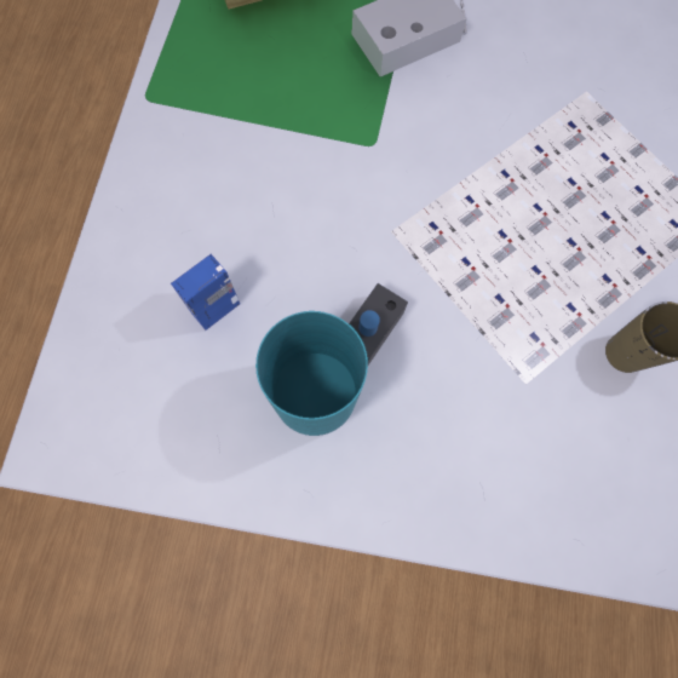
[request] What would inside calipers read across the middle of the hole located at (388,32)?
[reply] 1.8 centimeters
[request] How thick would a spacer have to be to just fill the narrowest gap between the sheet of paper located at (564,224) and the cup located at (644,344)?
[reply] 1.8 centimeters
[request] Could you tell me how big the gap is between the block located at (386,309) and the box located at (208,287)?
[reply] 10.9 centimeters
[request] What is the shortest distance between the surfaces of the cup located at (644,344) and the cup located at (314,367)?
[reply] 24.7 centimeters
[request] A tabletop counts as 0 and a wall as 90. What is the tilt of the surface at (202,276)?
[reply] 0°
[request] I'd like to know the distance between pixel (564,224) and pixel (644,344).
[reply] 17.5 centimeters
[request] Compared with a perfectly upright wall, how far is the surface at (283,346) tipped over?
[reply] 1°
